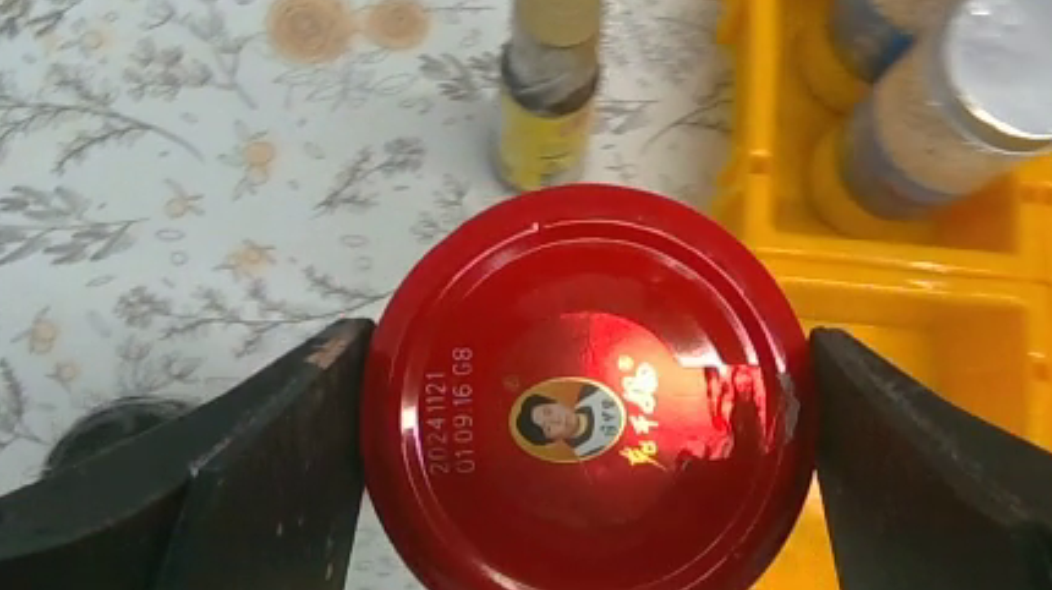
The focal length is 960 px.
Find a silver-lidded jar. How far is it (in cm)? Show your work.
Location: (1001, 84)
Edge pixels: (916, 47), (1021, 160)
Size in pixels = √((1021 - 916)² + (160 - 47)²) = 154 px
True size ≈ 5.1 cm
Depth = focal length · true size / size in pixels = 960 · 5.1 / 154 = 31.8 cm
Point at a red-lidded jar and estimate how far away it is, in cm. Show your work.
Location: (588, 429)
Edge pixels: (363, 419), (813, 419)
Size in pixels = 813 - 363 = 450 px
True size ≈ 6.2 cm
Depth = focal length · true size / size in pixels = 960 · 6.2 / 450 = 13.2 cm
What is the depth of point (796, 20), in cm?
46.7
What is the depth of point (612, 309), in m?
0.131
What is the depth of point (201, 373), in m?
0.406
